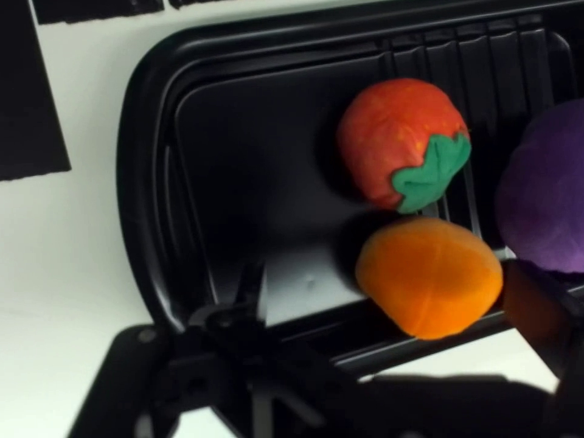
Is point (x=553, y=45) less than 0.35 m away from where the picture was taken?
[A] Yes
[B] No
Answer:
A
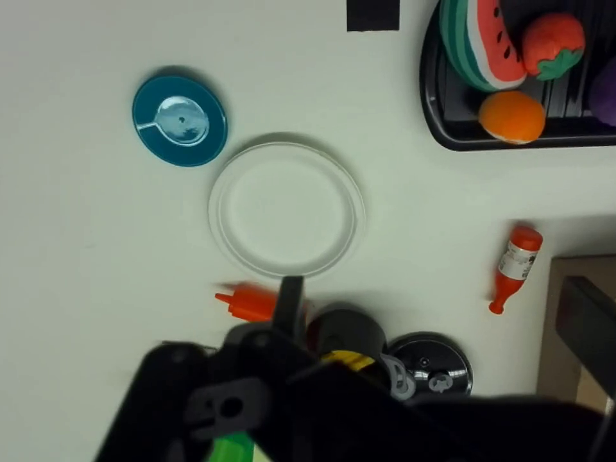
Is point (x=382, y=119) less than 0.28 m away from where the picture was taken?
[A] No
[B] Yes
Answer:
A
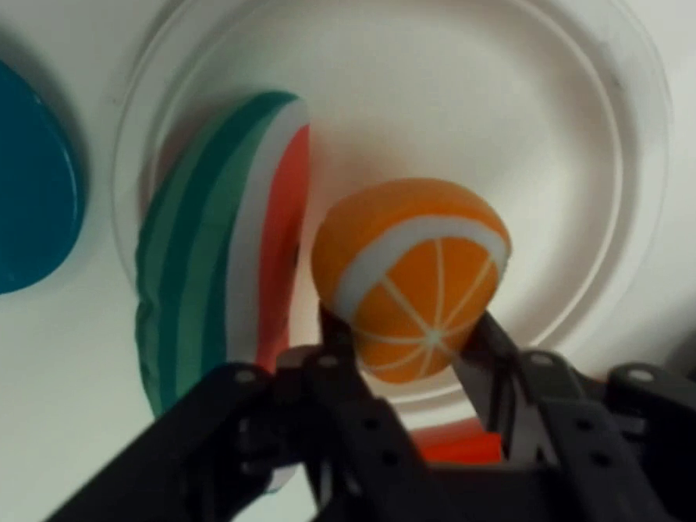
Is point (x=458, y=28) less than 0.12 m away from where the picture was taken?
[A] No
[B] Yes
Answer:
A
